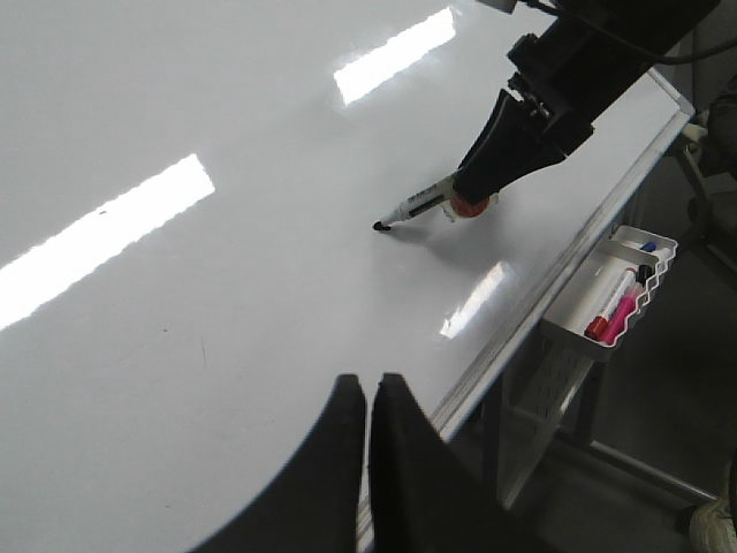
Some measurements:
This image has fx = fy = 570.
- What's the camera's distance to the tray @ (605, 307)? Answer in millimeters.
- It's 685 millimeters away.
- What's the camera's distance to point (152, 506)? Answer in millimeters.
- It's 283 millimeters away.
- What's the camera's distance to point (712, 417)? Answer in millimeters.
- It's 1397 millimeters away.
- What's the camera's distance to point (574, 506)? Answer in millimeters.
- It's 1228 millimeters away.
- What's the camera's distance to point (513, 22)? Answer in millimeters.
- It's 642 millimeters away.
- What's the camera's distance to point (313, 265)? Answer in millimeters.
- It's 385 millimeters away.
